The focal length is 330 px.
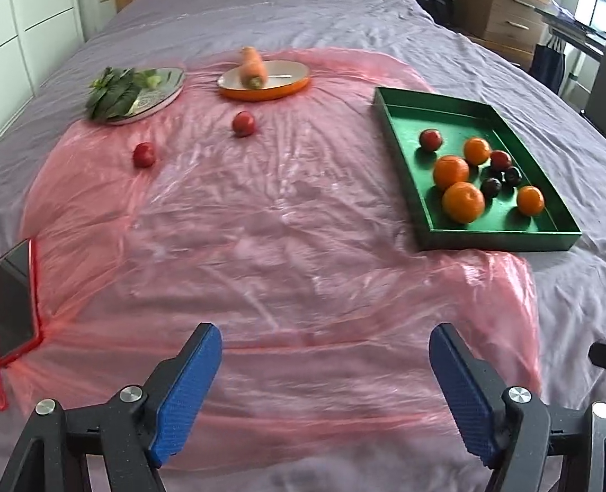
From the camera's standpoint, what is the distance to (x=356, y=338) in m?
0.247

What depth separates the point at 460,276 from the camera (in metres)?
0.265

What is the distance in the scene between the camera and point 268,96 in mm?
492

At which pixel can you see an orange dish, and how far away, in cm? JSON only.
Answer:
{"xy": [268, 89], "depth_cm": 48.3}

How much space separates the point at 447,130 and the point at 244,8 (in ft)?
3.216

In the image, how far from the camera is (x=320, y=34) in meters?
0.757

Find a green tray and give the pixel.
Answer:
(433, 222)

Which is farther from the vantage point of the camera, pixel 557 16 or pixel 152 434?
pixel 557 16

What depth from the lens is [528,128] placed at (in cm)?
47.6

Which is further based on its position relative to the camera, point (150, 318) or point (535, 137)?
point (535, 137)

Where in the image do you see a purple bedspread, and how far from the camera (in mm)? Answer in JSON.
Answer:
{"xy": [268, 6], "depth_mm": 971}

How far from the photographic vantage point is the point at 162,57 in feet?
2.124

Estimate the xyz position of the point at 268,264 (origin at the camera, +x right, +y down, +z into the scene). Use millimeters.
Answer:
(-31, 16, 290)

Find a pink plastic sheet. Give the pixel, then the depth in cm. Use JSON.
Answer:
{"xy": [268, 244], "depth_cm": 30.3}

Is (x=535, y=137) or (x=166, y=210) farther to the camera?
(x=535, y=137)

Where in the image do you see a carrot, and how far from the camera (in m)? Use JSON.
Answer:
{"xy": [251, 66], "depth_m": 0.491}

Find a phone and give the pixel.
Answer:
[16, 297]

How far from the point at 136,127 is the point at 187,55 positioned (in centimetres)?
31.9

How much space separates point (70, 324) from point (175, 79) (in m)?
0.508

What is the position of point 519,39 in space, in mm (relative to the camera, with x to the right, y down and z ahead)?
(1272, -1238, 1319)

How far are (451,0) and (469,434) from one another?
210.1 centimetres

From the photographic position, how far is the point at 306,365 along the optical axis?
0.234 m

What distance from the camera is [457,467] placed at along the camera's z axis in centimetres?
17.7
